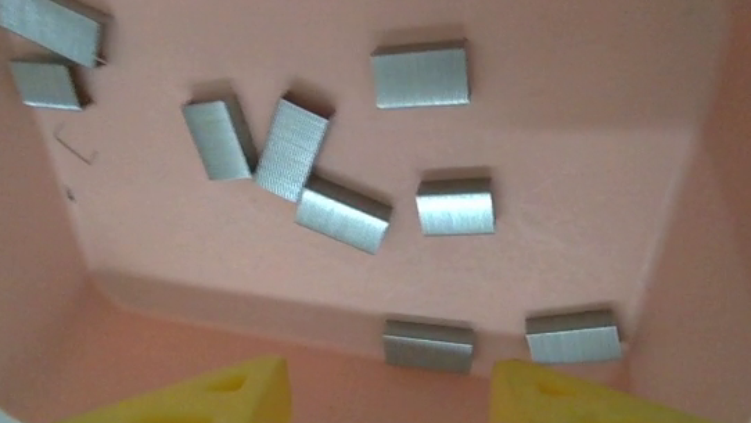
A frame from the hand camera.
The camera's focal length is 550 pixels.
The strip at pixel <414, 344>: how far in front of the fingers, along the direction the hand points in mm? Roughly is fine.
50
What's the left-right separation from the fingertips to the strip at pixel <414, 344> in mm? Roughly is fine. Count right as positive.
+7
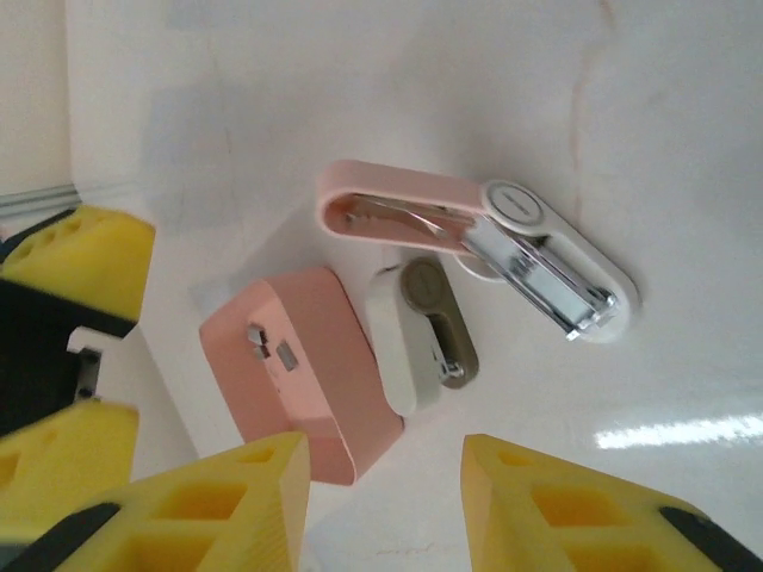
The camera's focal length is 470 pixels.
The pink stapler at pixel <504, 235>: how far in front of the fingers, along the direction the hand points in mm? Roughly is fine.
79
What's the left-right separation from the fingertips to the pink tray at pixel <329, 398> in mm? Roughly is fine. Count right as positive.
-29
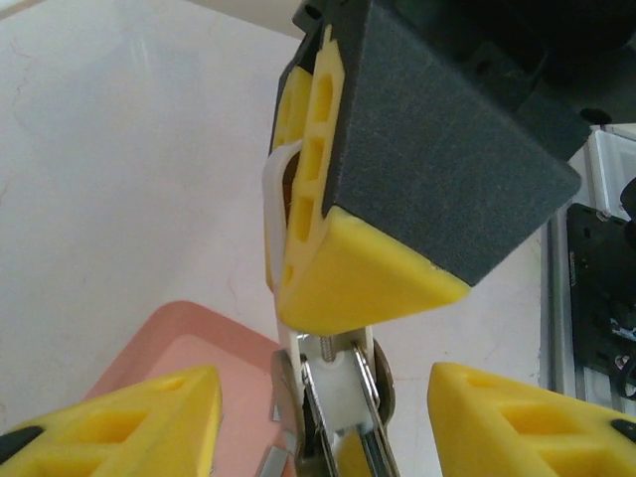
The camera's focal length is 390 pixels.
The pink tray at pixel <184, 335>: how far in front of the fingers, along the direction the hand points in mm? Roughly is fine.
158
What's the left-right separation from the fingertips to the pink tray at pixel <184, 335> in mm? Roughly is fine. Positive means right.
-102
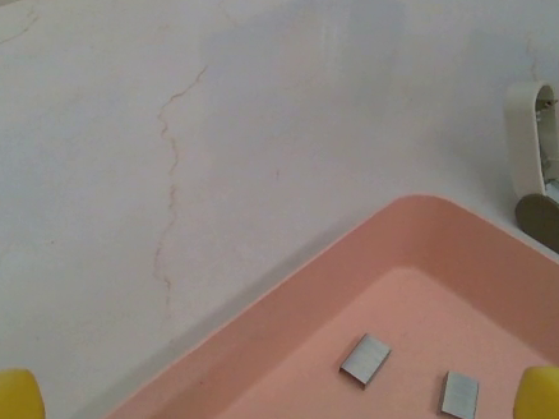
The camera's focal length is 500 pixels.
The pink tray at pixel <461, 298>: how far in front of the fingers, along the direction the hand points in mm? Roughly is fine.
120
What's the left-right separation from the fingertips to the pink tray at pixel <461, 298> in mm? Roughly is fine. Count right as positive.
+85
